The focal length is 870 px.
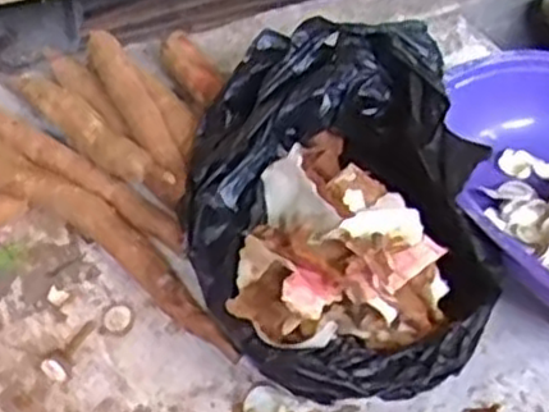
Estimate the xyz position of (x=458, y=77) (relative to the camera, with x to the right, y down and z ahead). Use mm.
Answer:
(153, -108, 735)

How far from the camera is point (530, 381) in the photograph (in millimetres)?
611

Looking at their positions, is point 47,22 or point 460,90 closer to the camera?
point 460,90

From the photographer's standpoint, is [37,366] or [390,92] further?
[390,92]

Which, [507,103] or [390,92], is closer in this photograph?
[390,92]

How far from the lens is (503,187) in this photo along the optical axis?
71.7cm

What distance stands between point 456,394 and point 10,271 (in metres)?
0.335

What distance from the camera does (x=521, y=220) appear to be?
686 mm

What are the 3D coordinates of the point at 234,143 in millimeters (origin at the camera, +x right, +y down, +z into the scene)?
(-29, -45, 635)

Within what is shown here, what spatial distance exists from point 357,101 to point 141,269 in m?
0.210

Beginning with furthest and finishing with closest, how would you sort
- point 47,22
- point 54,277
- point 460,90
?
point 47,22 → point 460,90 → point 54,277

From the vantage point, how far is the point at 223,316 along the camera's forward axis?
571 mm

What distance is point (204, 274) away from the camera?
593mm

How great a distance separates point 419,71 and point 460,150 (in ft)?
0.232

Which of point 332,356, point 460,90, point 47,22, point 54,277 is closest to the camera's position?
point 332,356

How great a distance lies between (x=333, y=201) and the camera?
2.049 feet

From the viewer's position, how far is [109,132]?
0.706 meters

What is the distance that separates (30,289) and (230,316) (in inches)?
6.95

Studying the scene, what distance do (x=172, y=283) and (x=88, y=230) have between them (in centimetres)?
8.2

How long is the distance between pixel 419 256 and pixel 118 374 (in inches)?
8.70

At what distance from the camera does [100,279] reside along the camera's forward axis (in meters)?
0.660

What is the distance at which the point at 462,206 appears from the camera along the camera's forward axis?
0.626m

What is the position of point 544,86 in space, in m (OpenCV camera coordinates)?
(0.224, -0.100, 0.739)
